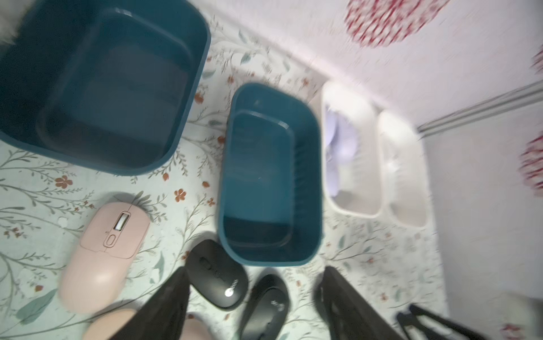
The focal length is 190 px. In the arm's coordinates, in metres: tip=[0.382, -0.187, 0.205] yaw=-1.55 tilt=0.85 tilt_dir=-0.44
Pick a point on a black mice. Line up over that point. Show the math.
Black mice: at (217, 274)
Going straight down, the gripper lands at: (196, 244)
Offset right in the picture ≈ 0.026 m
Offset up in the picture ≈ -0.035 m
Picture right, in the arm's axes = (cos(yaw), sin(yaw)) = (cos(-1.55), sin(-1.55)) = (0.021, -1.000)
Picture up, in the arm's axes = (-sin(yaw), cos(yaw)) = (1.000, 0.021)
Move = offset right × picture right + offset up × picture up = 0.026 × (0.021, -1.000) + (-0.035) × (1.000, 0.021) = (-0.034, -0.027) m
Target = tip + move = (0.382, -0.187) + (-0.034, -0.027) = (0.348, -0.214) m
Length of the move = √((-0.034)² + (-0.027)²) = 0.043 m
Lined up already (within 0.02 m)? 0.043 ≥ 0.02, so no
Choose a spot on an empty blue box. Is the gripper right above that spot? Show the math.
Empty blue box: at (311, 176)
Going straight down, the gripper lands at: (196, 244)
Offset right in the picture ≈ 0.176 m
Offset up in the picture ≈ 0.097 m
Picture right, in the arm's axes = (cos(yaw), sin(yaw)) = (cos(-1.55), sin(-1.55)) = (0.021, -1.000)
Picture up, in the arm's axes = (-sin(yaw), cos(yaw)) = (1.000, 0.021)
Move = offset right × picture right + offset up × picture up = 0.176 × (0.021, -1.000) + 0.097 × (1.000, 0.021) = (0.101, -0.174) m
Target = tip + move = (0.382, -0.187) + (0.101, -0.174) = (0.483, -0.361) m
Length of the move = √(0.101² + (-0.174)²) = 0.201 m
Lined up (within 0.02 m)? 0.201 ≥ 0.02, so no
